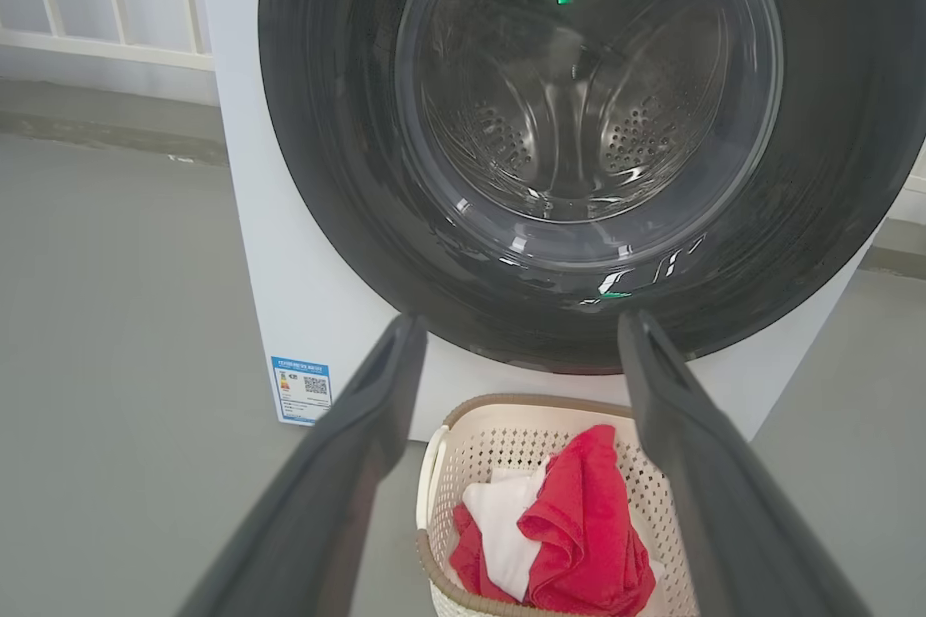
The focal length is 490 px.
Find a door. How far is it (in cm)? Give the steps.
Location: (841, 97)
Edges: (276, 135), (924, 135)
Apparent size = 924 - 276 = 648 px
Real size ~ 51.4 cm
Distance = focal length * real size / apparent size = 490 * 51.4 / 648 = 38.9 cm
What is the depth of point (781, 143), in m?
0.394
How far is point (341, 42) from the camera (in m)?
0.384
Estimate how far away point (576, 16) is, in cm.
39.9
